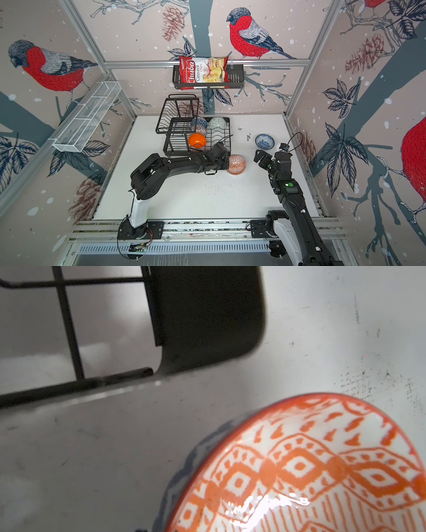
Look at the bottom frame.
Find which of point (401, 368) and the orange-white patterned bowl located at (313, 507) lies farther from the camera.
The farther one is point (401, 368).

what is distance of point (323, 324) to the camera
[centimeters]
Roughly 21.4 cm from the viewpoint.

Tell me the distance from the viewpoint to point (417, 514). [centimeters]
13.1 cm, roughly.

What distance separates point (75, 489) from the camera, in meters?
Close to 0.105 m.

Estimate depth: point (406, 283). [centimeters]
Estimated at 29.7 cm.

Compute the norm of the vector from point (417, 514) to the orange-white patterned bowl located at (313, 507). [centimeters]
It's about 3.7 cm.

